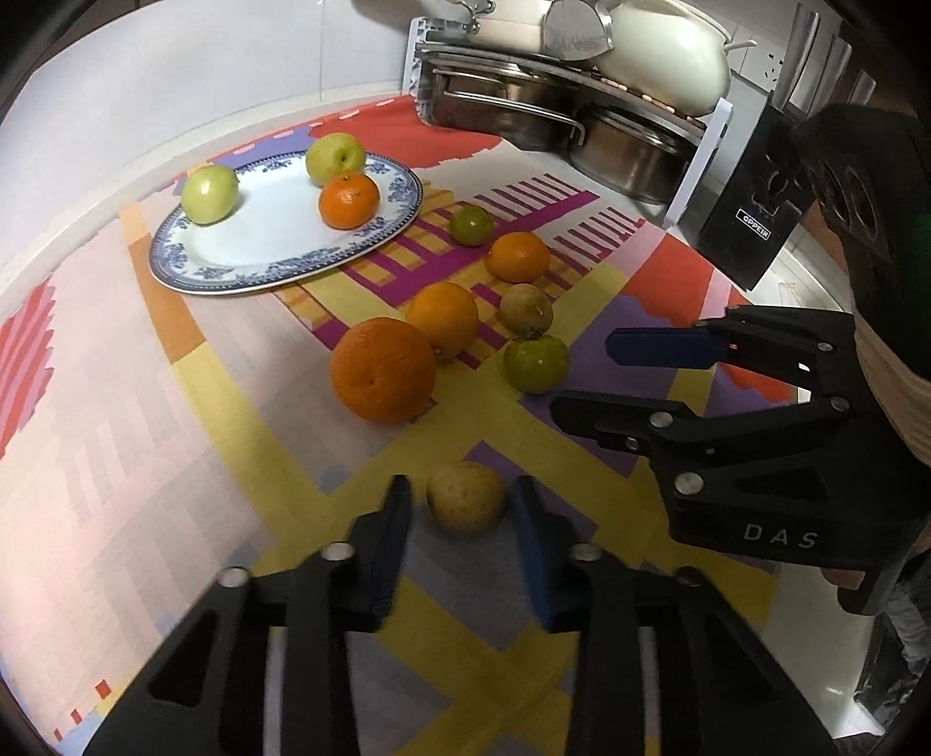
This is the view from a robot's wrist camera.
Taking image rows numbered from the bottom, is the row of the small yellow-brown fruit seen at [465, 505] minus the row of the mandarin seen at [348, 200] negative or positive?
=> negative
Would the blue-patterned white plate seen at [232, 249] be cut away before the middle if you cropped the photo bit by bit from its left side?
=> yes
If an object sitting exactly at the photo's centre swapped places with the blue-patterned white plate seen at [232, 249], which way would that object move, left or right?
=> left
